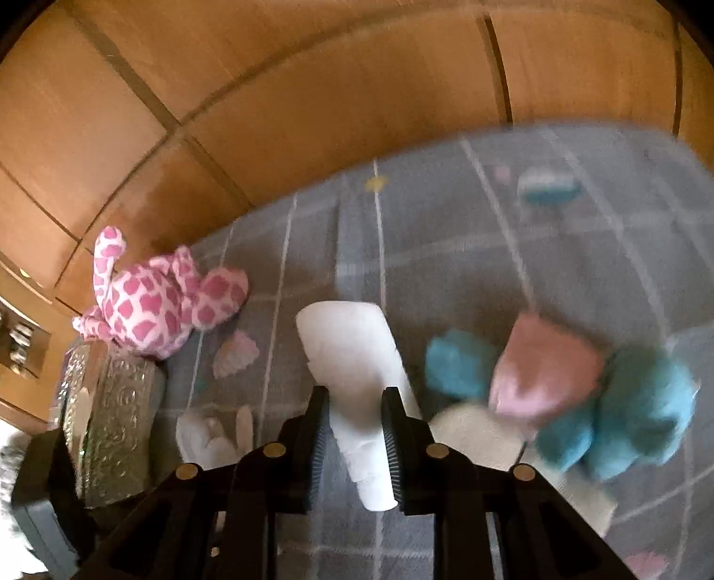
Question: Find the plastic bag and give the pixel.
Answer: I can't answer that: there isn't a plastic bag in the photo.

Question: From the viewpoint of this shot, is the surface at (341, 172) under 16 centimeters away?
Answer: no

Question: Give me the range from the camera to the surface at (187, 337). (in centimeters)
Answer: In this image, the depth of the surface at (187, 337) is roughly 27.8 centimeters.

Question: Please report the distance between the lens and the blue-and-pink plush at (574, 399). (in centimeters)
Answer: The camera is separated from the blue-and-pink plush at (574, 399) by 9.4 centimeters.

